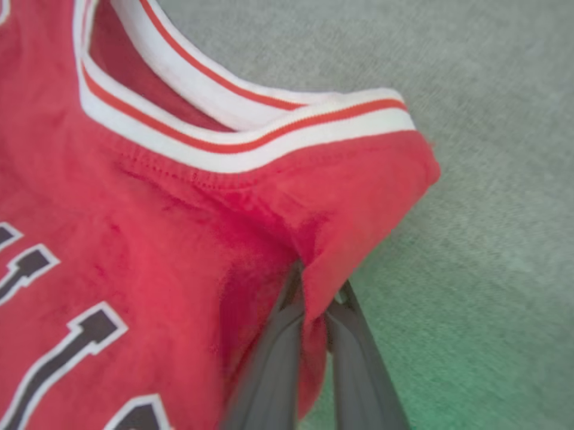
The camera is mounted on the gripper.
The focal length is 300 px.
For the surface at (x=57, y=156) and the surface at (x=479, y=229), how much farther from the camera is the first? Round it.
3 centimeters.
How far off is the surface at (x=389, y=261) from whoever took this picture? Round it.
10 centimeters.
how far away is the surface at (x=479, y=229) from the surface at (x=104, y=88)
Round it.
15 centimeters.
